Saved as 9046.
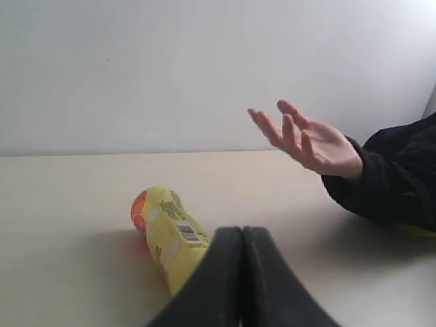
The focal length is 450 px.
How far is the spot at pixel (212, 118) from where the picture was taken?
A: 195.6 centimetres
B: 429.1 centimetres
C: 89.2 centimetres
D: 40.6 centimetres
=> C
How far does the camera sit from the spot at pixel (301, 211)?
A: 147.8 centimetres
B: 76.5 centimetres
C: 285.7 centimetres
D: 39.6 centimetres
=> B
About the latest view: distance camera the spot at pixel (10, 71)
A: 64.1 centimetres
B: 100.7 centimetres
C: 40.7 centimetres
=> A
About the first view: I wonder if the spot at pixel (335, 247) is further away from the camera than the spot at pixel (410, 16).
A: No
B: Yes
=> A
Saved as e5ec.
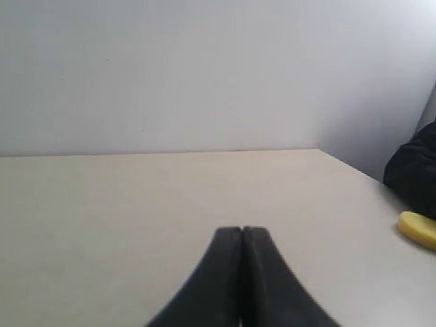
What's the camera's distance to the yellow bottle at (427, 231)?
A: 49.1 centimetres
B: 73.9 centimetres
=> B
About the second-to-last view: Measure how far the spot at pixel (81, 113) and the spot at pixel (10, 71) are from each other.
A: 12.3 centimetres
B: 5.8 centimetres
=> A
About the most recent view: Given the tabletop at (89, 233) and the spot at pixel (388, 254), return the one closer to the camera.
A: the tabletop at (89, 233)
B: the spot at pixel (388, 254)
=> A
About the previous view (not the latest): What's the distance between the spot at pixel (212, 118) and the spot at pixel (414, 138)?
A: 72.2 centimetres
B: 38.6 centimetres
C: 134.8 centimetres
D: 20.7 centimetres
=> B
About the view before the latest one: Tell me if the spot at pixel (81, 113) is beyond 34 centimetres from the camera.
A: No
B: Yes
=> B
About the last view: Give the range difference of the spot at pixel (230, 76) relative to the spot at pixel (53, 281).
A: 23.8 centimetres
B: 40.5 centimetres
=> B
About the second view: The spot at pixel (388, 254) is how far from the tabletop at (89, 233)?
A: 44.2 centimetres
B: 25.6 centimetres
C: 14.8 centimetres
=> A
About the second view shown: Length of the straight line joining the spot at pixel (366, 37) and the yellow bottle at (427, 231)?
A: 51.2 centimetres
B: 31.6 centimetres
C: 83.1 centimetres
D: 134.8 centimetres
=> A
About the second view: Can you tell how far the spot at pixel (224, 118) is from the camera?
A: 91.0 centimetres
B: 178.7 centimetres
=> A
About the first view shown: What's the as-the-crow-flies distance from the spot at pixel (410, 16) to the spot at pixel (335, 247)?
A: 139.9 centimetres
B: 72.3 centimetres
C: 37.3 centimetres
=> B
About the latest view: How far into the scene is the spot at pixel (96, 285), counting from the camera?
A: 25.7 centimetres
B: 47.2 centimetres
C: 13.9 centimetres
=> B
